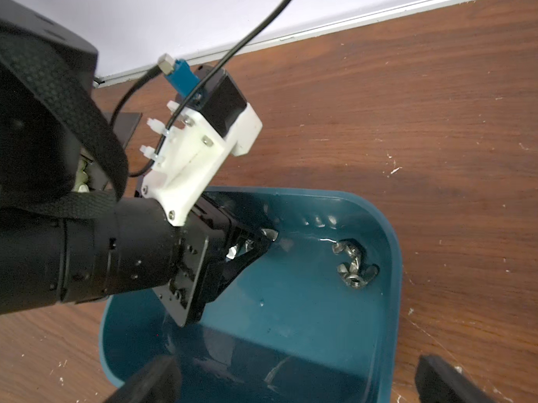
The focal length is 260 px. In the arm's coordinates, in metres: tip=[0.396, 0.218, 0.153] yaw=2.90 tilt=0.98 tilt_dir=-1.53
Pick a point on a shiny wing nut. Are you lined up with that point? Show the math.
Shiny wing nut: at (270, 232)
Going straight down, the gripper lands at: (351, 367)
Gap right in the picture ≈ -0.067 m
Gap up in the picture ≈ 0.114 m
Picture right, in the arm's axes = (cos(yaw), sin(yaw)) = (cos(2.90), sin(2.90)) = (-0.971, 0.239)
Picture up, in the arm's axes = (-sin(yaw), cos(yaw)) = (-0.239, -0.971)
Move = gap right * picture right + gap up * picture up = -0.067 * (-0.971, 0.239) + 0.114 * (-0.239, -0.971) = (0.038, -0.127) m
Goal = tip + move = (0.396, 0.218) + (0.038, -0.127) = (0.434, 0.091) m
Length of the move = sqrt(0.038^2 + (-0.127)^2) = 0.133 m
Lined up (within 0.02 m)? 0.133 >= 0.02, so no
